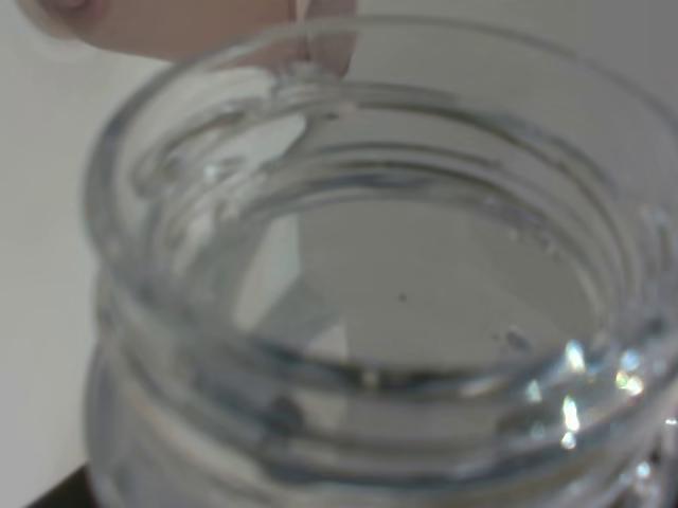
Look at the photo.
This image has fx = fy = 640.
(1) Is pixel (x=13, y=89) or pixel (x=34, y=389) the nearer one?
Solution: Pixel (x=13, y=89).
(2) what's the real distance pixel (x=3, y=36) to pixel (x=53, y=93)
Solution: 1.3 inches.
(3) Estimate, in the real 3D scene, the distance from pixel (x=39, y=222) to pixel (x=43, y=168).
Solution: 0.9 inches.
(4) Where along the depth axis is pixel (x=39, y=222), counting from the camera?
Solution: 11.0 inches.
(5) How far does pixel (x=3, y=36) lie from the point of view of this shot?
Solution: 9.5 inches.
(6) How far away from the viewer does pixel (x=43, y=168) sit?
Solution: 10.8 inches.
